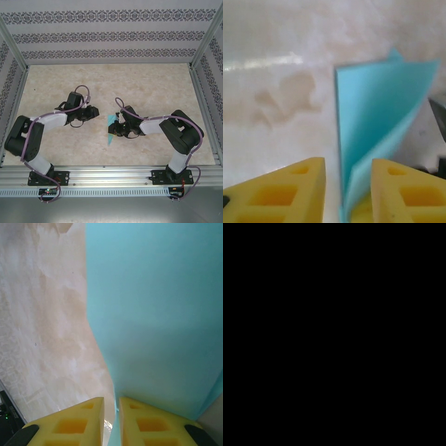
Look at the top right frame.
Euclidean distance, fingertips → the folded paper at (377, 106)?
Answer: It measures 11.0 centimetres.
